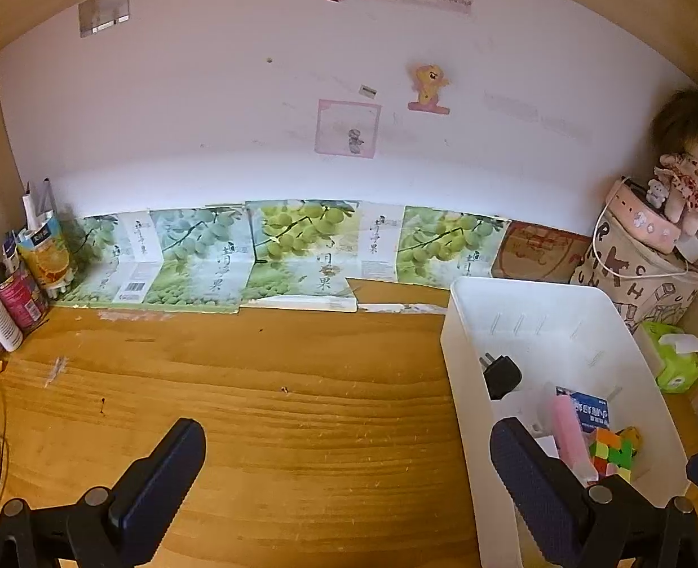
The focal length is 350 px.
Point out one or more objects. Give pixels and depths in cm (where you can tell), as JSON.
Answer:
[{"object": "juice box", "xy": [44, 255]}, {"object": "white bin", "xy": [462, 374], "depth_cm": 32.8}, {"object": "wooden desk", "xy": [287, 453], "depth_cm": 29.9}]

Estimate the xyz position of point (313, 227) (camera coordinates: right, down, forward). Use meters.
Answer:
(-0.049, -0.080, 0.484)

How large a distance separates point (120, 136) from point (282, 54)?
0.24 meters

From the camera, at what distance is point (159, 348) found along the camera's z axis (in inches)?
15.00

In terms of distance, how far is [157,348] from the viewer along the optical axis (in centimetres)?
37.9

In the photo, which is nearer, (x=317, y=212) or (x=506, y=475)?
(x=506, y=475)

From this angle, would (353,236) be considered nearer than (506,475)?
No

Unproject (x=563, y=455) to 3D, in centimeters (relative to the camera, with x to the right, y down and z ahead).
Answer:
(20.3, 15.3, 24.9)

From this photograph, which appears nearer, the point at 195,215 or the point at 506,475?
the point at 506,475

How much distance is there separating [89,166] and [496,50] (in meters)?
0.57

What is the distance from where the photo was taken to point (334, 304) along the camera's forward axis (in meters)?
0.46

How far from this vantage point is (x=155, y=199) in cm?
43.8

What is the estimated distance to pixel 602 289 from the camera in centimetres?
42.5

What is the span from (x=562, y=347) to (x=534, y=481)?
434 mm

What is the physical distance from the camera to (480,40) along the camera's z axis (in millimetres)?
310

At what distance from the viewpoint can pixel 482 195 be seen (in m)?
0.44

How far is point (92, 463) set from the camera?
25.5 cm

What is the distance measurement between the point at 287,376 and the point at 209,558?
0.692 ft
